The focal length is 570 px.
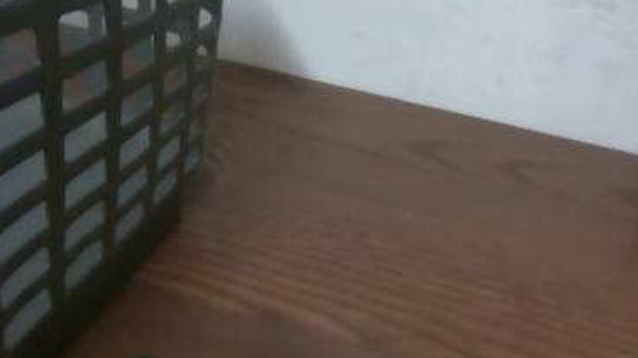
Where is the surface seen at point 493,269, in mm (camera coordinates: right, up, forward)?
(122, -64, 382)

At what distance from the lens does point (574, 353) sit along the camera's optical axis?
12.67 inches

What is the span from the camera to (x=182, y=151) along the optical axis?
36.1 centimetres

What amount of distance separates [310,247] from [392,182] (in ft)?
0.377

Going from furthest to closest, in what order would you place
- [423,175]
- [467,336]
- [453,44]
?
[453,44] → [423,175] → [467,336]

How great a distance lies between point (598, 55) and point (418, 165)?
0.735ft

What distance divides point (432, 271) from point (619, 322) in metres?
0.128

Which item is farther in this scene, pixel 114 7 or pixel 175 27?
pixel 175 27

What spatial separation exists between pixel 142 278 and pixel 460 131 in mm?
345

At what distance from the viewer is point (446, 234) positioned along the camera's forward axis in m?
0.414

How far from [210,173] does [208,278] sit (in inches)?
4.76

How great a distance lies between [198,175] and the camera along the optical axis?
0.452 m

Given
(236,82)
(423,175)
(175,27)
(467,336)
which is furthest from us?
(236,82)

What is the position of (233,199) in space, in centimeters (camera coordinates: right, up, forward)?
(-6.0, -1.6, 42.8)

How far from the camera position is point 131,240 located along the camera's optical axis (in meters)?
0.330

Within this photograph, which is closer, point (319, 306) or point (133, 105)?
point (133, 105)

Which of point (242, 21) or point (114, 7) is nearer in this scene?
point (114, 7)

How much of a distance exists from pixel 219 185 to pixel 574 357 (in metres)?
0.276

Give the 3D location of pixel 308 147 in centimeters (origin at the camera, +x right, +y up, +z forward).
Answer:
(-0.7, 2.7, 50.7)

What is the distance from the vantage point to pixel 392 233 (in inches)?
16.18

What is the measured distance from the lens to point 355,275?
1.206 feet

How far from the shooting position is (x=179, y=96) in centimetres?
32.6

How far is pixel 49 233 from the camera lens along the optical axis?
9.57 inches
